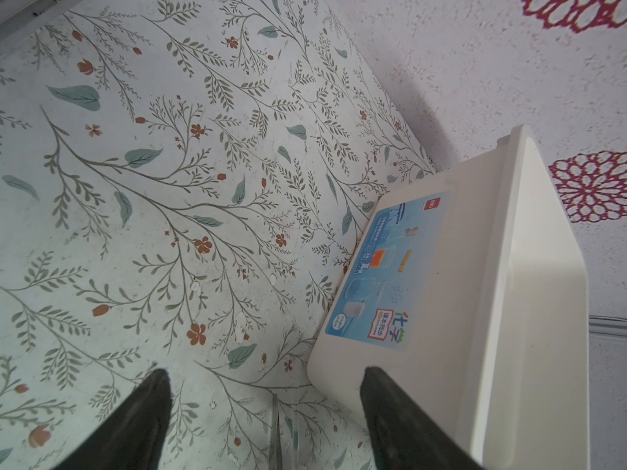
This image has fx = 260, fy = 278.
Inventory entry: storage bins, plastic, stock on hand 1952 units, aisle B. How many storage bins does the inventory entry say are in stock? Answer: The entry lists 1952 units in stock.
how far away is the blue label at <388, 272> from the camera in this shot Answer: 29.7cm
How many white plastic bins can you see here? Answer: Just one
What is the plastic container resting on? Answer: A surface with a floral pattern
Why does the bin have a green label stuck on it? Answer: The label is blue, not green
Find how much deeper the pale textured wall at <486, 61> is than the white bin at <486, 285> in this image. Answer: 24.1cm
